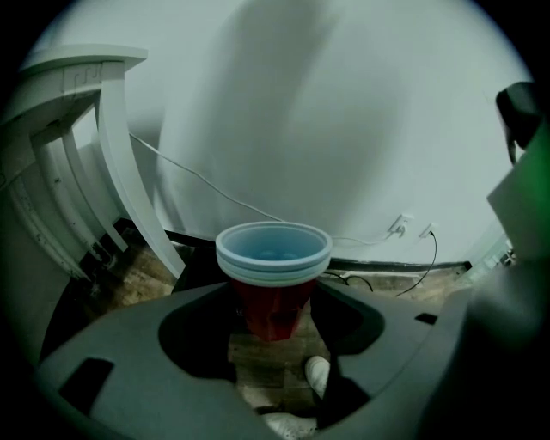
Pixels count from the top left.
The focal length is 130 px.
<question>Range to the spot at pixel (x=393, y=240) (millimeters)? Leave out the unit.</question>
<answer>510</answer>
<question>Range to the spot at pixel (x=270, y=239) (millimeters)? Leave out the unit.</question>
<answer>99</answer>
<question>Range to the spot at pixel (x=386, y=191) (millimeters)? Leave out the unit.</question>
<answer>356</answer>
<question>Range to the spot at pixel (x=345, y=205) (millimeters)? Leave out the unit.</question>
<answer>407</answer>
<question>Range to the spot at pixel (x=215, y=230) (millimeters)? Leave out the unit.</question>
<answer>522</answer>
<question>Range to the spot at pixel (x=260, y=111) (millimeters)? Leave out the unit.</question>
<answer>253</answer>
